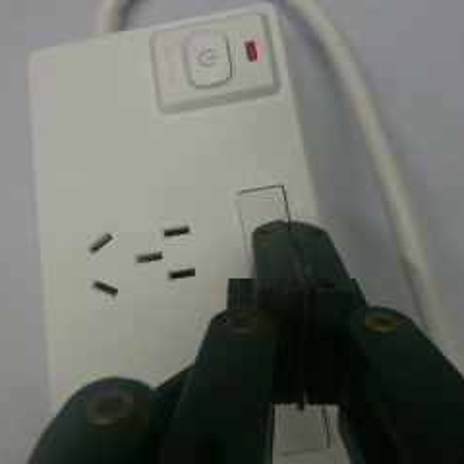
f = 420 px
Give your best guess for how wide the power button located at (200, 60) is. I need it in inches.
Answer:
0.5
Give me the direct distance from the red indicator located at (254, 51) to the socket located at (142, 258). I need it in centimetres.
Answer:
7.1
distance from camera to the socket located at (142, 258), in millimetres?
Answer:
123
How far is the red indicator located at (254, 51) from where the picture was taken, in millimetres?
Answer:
129
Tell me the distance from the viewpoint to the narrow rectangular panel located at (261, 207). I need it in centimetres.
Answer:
12.2
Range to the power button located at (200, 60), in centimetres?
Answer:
12.9
